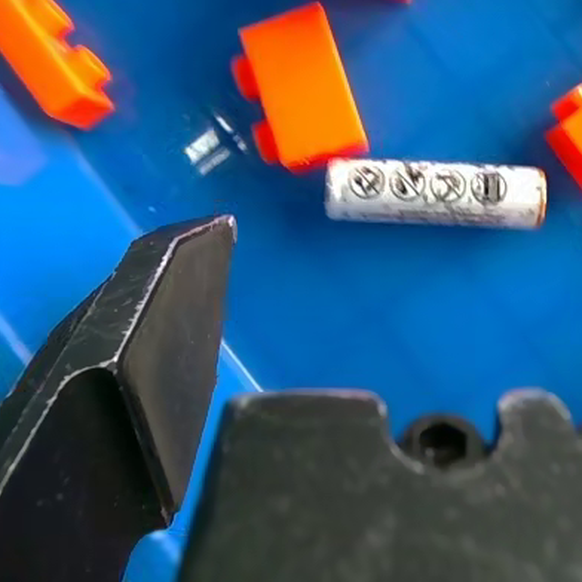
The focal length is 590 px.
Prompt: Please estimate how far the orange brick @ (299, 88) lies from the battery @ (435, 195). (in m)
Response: 0.043 metres

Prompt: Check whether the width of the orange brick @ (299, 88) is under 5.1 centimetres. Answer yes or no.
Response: Yes

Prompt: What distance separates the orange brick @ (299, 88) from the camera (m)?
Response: 0.147 metres

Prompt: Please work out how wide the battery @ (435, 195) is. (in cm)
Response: 1.6 centimetres

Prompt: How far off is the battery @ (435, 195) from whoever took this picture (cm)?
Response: 14.5 centimetres

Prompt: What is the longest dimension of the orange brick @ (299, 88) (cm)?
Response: 3.9 centimetres

